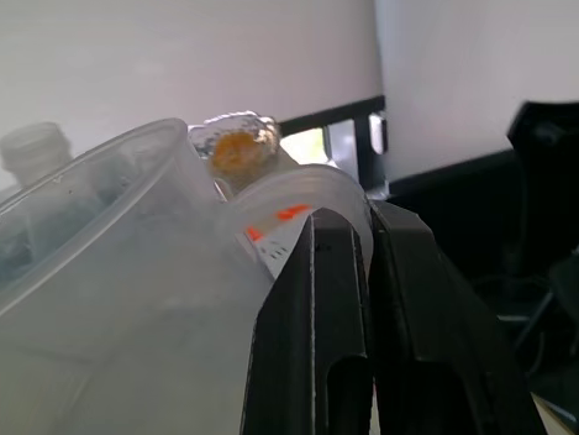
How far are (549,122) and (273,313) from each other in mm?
844

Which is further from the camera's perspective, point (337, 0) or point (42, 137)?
point (337, 0)

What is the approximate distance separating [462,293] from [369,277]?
16 millimetres

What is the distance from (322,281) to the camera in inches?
2.74

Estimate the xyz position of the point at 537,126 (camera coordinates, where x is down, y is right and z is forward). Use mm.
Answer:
(-150, 408, 794)

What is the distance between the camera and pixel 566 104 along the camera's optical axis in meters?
0.77

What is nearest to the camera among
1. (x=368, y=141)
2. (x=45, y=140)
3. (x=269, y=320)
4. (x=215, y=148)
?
(x=269, y=320)

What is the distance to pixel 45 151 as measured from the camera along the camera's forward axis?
390 millimetres

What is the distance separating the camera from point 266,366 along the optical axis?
0.06 meters

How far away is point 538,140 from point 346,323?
0.84 metres

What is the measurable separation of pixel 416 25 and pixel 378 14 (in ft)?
0.27

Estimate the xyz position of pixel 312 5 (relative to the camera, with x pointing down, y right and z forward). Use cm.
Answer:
(-34.9, 3.9, 78.6)

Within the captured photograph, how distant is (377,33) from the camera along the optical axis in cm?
84.4

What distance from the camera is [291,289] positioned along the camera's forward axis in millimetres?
69

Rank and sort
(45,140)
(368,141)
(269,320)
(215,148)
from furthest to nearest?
(368,141) → (215,148) → (45,140) → (269,320)

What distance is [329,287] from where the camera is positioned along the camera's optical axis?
2.70 inches

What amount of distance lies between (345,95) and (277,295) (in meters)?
0.85

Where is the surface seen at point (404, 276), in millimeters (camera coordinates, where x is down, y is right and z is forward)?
(8, 16, 69)

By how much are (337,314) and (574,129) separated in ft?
2.74

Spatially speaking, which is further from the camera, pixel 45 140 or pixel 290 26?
pixel 290 26

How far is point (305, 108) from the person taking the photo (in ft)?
2.82

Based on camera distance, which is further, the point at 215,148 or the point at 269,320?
the point at 215,148

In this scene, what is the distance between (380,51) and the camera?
86.1 cm
